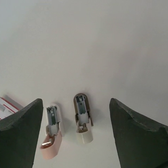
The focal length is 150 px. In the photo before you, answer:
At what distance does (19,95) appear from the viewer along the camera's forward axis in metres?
0.309

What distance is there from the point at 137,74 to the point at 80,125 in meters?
0.151

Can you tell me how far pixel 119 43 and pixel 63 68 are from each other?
135 mm

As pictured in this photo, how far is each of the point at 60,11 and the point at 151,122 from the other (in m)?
0.393

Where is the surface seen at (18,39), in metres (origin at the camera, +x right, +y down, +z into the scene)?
(-0.168, -0.113, 0.376)

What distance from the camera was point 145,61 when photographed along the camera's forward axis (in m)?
0.305

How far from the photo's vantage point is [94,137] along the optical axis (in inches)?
10.11

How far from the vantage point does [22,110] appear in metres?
0.106

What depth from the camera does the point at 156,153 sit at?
6.4 centimetres

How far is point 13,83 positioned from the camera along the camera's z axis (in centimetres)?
32.4

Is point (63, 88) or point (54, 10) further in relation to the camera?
point (54, 10)

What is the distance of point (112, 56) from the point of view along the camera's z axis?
1.049ft

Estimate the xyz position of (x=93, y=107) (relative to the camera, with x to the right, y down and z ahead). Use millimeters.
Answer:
(17, 44, 280)

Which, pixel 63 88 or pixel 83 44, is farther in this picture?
pixel 83 44

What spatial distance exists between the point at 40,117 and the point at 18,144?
51 millimetres

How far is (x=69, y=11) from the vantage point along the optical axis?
0.395m

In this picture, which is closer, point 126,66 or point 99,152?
point 99,152

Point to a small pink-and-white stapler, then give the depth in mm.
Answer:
[53, 131], 249 mm
